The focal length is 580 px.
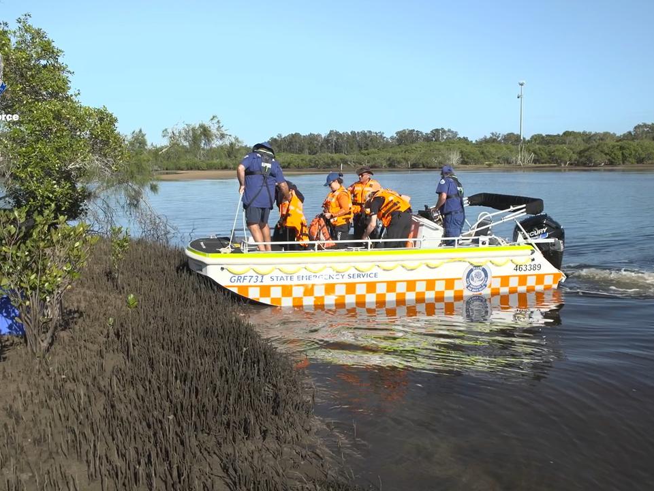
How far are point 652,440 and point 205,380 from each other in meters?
4.00

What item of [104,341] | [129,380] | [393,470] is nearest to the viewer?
[393,470]

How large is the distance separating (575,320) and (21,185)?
1093 centimetres

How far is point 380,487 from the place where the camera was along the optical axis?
4251mm

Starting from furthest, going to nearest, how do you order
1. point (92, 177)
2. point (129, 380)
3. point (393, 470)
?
point (92, 177) > point (129, 380) > point (393, 470)

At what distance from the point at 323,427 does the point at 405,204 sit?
5592 millimetres

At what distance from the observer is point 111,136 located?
13.5 metres

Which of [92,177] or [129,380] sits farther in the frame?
[92,177]

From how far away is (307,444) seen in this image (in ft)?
15.6

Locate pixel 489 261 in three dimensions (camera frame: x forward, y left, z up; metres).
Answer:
(9.96, -2.79, -0.28)

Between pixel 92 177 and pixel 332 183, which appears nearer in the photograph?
pixel 332 183

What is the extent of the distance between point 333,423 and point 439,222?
711 cm

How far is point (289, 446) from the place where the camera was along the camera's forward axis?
4.66m

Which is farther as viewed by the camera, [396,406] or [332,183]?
[332,183]

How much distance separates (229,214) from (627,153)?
64724 mm

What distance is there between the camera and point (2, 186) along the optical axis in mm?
12793

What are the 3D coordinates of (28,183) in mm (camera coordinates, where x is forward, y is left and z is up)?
(11706, 6131, 1265)

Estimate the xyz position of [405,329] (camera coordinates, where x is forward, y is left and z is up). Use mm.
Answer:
(8415, -1144, -1215)

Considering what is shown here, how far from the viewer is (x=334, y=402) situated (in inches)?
228

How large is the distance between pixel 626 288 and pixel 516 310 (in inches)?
117

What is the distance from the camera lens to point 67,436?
433cm

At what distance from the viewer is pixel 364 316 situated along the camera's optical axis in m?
9.03

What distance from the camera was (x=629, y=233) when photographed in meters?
18.4
